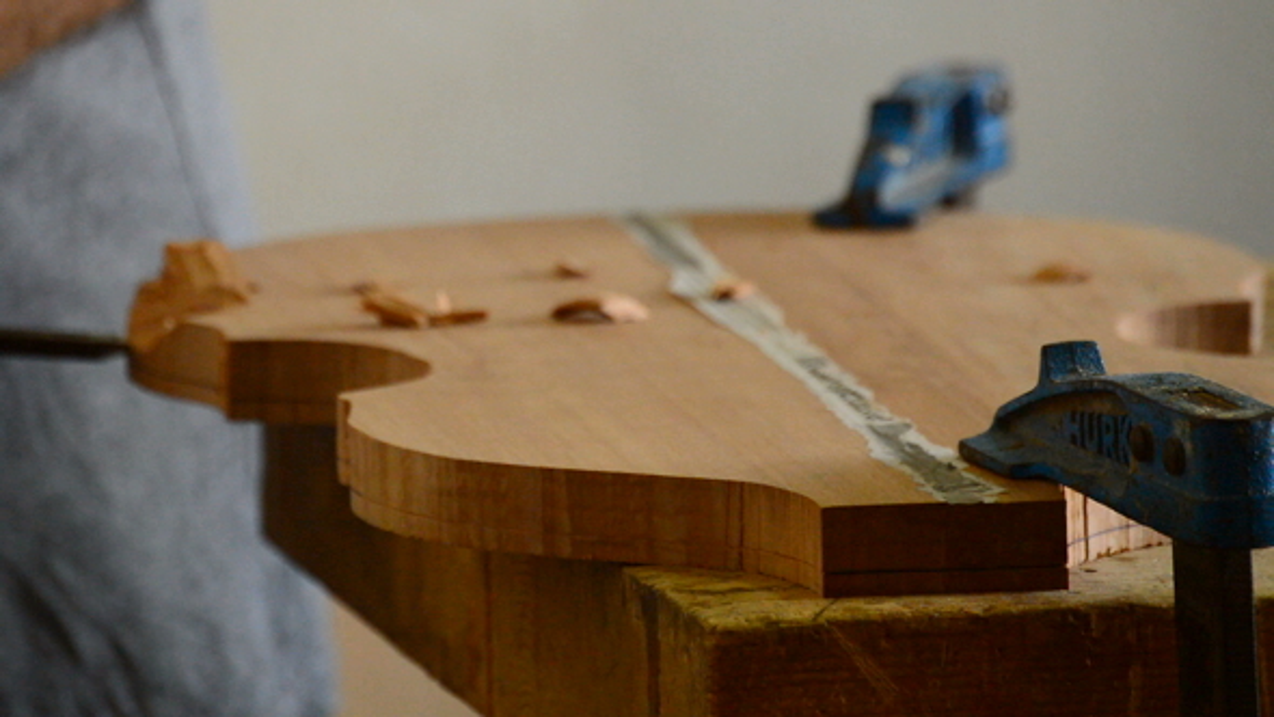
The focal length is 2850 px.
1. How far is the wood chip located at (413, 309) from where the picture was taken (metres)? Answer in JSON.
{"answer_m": 1.16}
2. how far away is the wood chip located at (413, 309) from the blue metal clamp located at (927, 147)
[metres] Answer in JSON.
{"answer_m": 0.39}
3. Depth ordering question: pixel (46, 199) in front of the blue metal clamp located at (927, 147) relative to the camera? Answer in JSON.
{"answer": false}
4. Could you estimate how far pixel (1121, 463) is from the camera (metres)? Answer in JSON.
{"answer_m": 0.87}
